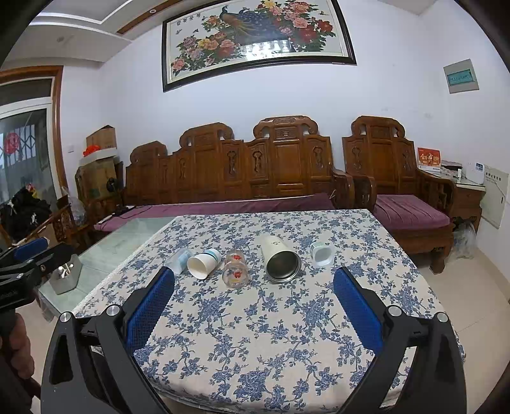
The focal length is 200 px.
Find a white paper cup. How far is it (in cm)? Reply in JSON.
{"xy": [200, 265], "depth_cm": 50.3}
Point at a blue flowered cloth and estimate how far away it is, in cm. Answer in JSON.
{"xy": [263, 345], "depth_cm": 30.5}
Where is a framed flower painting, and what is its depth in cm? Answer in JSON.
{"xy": [211, 49], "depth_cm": 131.7}
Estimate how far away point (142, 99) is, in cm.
161.7
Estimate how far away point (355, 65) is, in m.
1.135
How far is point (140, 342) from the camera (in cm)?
6.4
